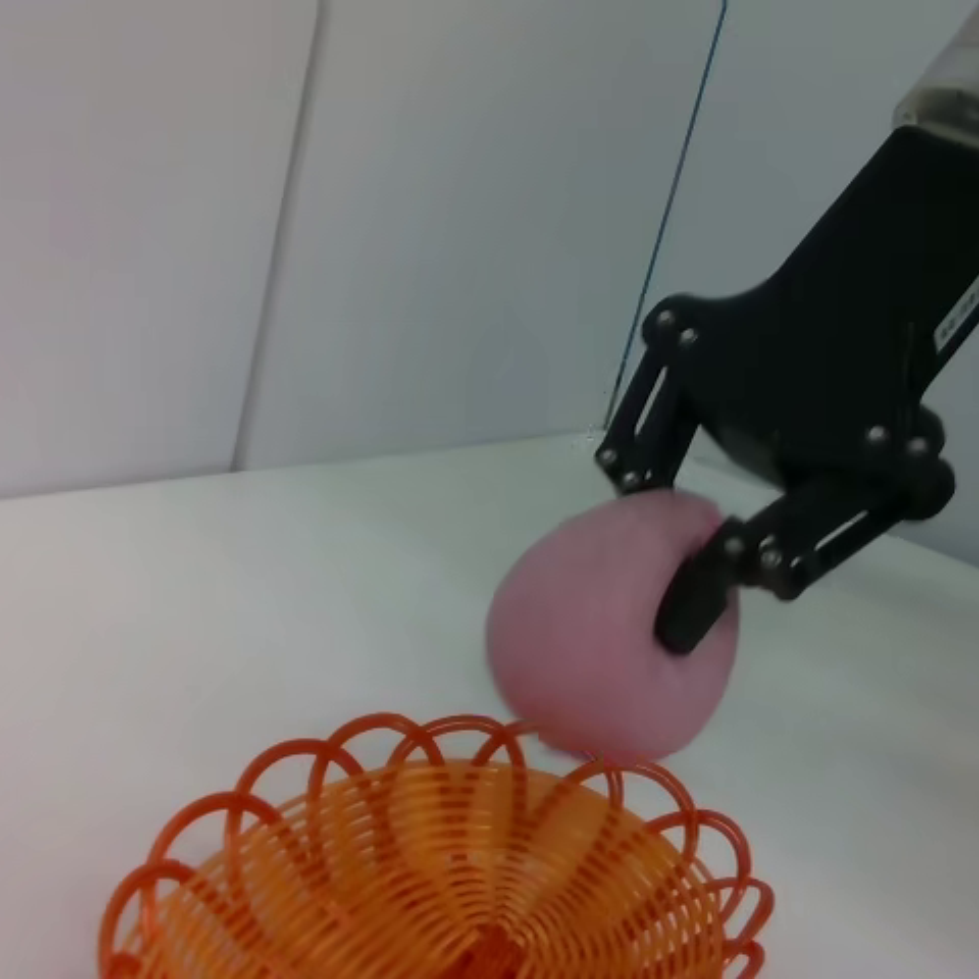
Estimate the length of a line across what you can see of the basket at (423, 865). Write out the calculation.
True size: about 14.1 cm
Edges: (153, 846), (747, 846)
Size in the image = 747 - 153 = 594 px
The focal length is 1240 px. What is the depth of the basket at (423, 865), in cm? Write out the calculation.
Depth = focal length * true size / size in the image = 1240 * 14.1 / 594 = 29.4 cm
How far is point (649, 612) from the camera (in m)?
0.315
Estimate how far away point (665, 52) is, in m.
0.775
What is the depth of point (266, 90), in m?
0.535
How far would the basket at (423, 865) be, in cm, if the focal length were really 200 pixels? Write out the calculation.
Depth = focal length * true size / size in the image = 200 * 14.1 / 594 = 4.7 cm
